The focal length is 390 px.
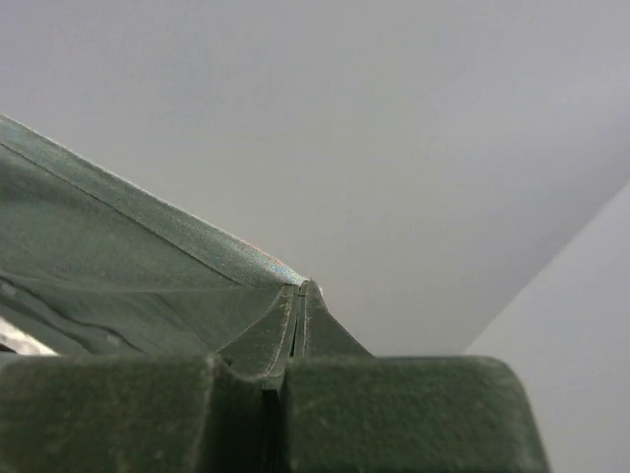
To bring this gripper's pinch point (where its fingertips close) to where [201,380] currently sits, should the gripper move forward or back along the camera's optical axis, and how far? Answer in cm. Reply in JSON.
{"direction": "back", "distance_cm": 11.4}

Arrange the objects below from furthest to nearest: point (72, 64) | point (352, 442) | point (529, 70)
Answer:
point (72, 64) > point (529, 70) > point (352, 442)

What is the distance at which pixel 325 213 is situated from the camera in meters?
0.633

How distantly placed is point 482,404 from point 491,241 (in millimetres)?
641

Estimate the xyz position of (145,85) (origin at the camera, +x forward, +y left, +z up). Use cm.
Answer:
(57.5, 25.9, 23.0)

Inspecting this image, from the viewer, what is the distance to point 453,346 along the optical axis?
70.2cm

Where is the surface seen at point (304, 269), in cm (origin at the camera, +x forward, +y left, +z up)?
(67.6, 2.3, -5.4)

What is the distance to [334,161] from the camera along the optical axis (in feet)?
1.966

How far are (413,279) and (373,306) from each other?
88mm

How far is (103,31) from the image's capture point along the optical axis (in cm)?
54.5

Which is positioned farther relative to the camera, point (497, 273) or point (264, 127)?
point (497, 273)

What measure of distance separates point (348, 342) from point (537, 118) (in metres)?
0.584

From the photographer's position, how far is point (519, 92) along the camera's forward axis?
1.755 ft

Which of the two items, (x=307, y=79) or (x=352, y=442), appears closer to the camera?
(x=352, y=442)

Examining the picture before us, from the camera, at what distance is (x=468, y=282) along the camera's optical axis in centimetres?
64.8

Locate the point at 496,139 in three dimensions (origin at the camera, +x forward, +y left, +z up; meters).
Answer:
(0.562, -0.262, 0.145)

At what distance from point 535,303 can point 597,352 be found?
0.355 feet

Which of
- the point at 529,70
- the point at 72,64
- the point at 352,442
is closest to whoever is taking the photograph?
the point at 352,442

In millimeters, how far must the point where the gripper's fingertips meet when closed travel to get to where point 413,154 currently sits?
481

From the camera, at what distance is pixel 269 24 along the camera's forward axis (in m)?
0.532

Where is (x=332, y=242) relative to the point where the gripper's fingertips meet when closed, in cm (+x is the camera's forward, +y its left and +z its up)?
(50.2, -3.1, 1.2)

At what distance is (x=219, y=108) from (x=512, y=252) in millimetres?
512

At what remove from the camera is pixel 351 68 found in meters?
0.547

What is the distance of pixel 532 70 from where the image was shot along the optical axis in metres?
0.524

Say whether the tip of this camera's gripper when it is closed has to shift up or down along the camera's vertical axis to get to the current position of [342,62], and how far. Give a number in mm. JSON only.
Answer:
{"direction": "up", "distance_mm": 269}

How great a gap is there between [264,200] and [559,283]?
0.484m

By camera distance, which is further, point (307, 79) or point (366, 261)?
point (366, 261)
